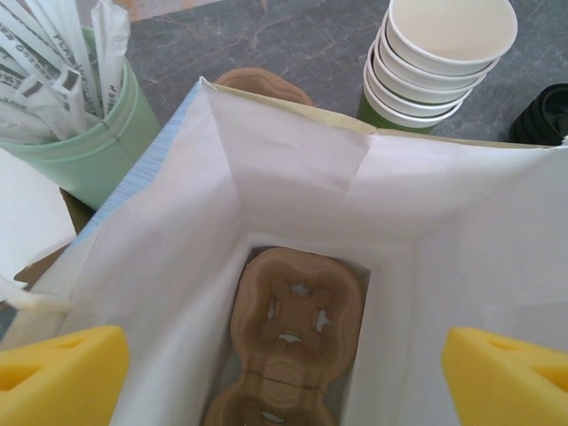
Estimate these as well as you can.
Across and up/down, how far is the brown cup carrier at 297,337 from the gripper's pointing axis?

Right: 1.3 cm, down: 16.6 cm

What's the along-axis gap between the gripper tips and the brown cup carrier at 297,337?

16.6 cm

